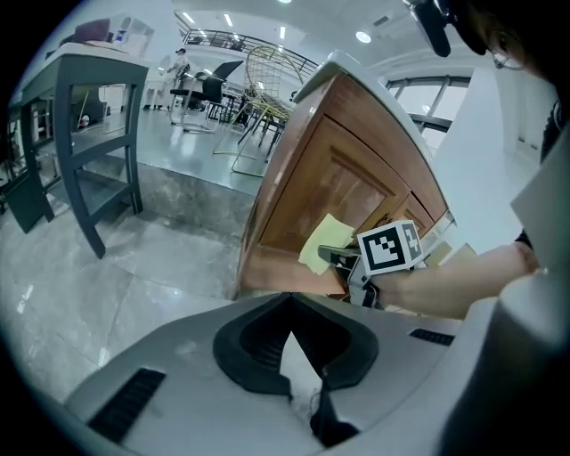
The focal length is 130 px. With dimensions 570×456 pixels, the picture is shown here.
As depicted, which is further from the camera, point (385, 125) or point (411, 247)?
point (385, 125)

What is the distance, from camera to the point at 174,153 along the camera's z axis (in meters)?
0.631

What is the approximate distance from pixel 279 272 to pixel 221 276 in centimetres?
27.4

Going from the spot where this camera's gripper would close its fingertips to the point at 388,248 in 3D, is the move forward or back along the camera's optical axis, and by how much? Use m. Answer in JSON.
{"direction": "forward", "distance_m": 0.044}

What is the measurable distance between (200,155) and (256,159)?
1.630 ft

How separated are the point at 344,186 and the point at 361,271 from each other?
0.514 ft

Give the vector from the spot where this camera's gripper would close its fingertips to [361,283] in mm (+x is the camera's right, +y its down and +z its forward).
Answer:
(105, 33, 75)

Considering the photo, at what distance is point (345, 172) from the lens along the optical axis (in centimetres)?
22.3

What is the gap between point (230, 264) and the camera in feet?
2.090

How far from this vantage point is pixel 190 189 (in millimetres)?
567

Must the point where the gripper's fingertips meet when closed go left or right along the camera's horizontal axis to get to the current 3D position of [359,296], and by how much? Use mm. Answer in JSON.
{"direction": "right", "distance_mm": 118}

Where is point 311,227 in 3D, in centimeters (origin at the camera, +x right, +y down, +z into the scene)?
(5.2, 0.0, 29.8)

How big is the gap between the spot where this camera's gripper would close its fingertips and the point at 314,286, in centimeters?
56.5

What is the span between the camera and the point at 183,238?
60.8cm

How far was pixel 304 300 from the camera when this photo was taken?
8.8cm

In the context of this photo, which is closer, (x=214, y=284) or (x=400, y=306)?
(x=400, y=306)

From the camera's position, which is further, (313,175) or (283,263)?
(283,263)

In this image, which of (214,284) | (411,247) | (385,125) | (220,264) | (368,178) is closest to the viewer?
(411,247)

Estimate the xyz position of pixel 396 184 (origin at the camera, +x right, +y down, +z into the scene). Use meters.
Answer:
(0.235, -0.093, 0.238)

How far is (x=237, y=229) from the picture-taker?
0.748 m

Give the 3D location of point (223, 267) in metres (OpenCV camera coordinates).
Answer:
(-0.319, 0.197, 0.609)

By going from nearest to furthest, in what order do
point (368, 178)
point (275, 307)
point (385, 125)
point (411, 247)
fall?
1. point (275, 307)
2. point (411, 247)
3. point (385, 125)
4. point (368, 178)

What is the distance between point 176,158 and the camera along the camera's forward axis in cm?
59.5

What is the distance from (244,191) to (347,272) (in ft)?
1.917

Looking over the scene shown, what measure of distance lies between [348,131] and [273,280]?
1.795 ft

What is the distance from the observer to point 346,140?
0.594 feet

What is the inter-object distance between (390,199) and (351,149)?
0.164 metres
